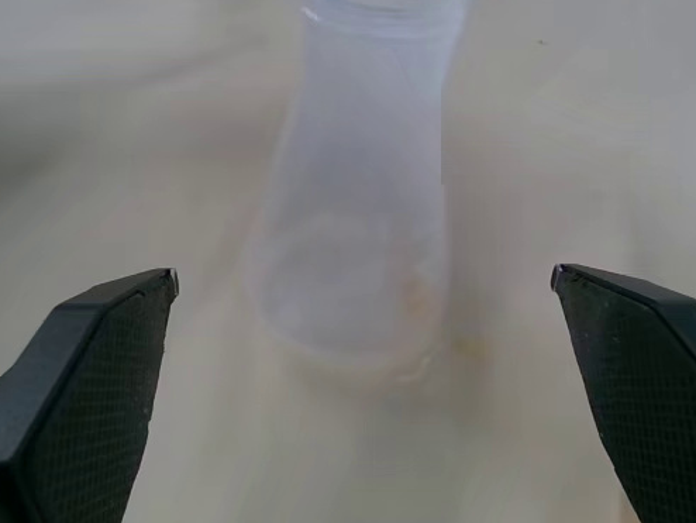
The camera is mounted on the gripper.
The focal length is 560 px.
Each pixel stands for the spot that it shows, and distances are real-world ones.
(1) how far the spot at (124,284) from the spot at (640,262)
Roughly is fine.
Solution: 24 centimetres.
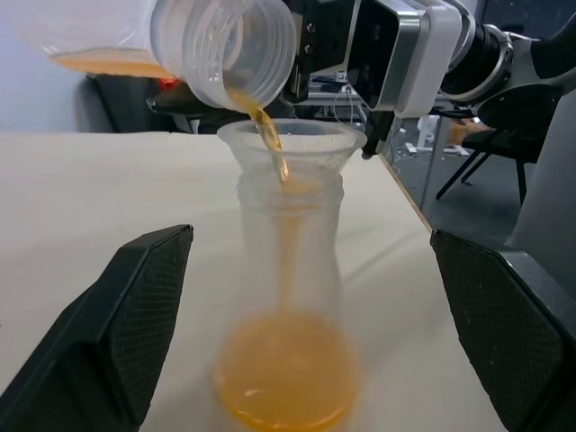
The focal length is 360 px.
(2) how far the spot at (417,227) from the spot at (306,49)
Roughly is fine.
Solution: 28 centimetres.
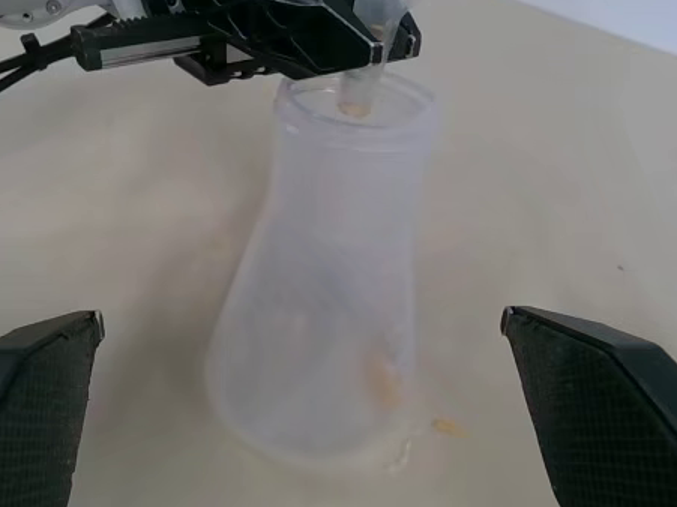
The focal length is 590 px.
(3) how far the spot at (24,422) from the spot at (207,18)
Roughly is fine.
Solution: 15 centimetres.
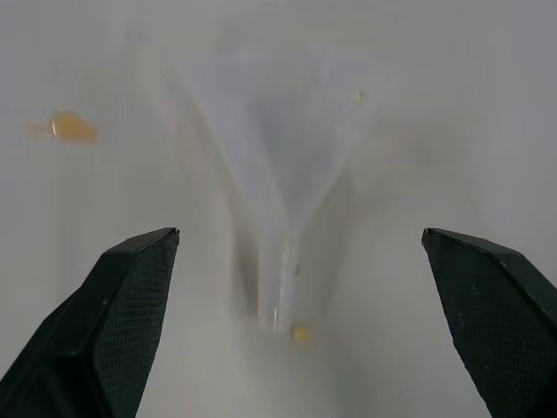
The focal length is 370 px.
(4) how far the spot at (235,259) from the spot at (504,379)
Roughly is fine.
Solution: 8 centimetres.
